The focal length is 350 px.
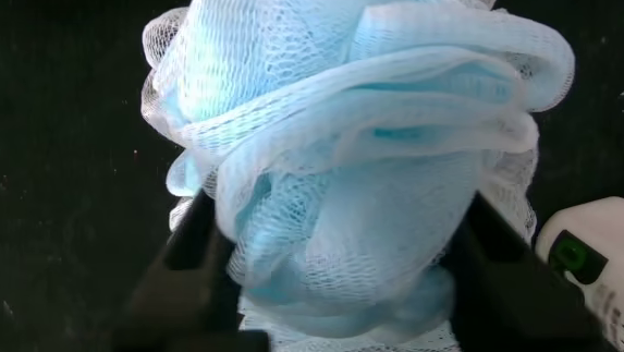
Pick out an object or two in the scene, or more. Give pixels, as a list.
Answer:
- pale blue mesh bath pouf [361,138]

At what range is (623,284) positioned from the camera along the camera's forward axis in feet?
0.472

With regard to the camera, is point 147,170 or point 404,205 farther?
point 147,170

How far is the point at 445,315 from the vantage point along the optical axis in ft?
0.293

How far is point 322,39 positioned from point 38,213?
0.178 meters

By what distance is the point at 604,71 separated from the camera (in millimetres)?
160

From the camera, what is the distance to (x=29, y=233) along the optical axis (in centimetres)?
17.5

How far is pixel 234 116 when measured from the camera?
73mm

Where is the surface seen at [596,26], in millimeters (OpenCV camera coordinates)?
(122, -64, 153)

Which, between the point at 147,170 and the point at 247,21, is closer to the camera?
the point at 247,21

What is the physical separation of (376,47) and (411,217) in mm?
37

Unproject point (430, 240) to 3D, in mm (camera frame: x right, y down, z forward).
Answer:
(26, 14, 79)

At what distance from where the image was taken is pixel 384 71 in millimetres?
71

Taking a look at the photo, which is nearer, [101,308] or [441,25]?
[441,25]

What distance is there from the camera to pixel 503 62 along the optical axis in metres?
0.077

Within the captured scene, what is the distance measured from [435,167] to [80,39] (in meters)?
0.155

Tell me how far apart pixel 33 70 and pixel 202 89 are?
0.126m

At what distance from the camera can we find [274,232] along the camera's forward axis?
7.8 centimetres
